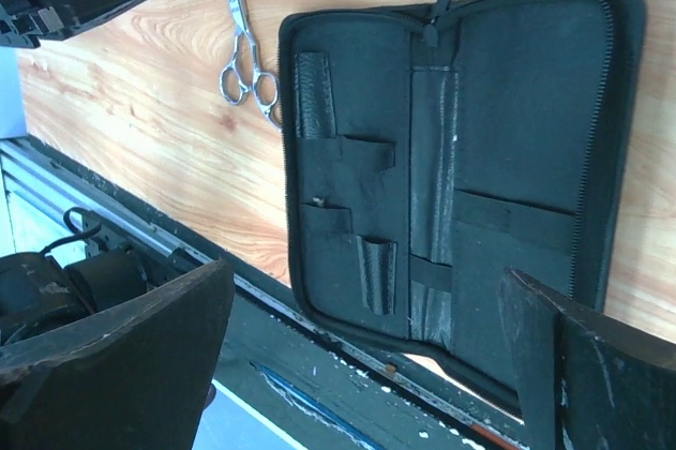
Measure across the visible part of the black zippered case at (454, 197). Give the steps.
Physical span ≈ 21.7 cm
Edge pixels: (447, 371), (463, 1)
Span in pixels = √((463 − 447)² + (371 − 1)²) = 370 px
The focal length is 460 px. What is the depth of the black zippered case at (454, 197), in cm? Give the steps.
Distance from the camera = focal length × physical span / span in pixels = 460 × 21.7 / 370 = 27.0 cm
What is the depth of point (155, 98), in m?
0.403
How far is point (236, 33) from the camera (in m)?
0.332
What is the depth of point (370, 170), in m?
0.290
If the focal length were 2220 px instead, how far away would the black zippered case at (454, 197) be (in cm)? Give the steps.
Distance from the camera = focal length × physical span / span in pixels = 2220 × 21.7 / 370 = 130.2 cm
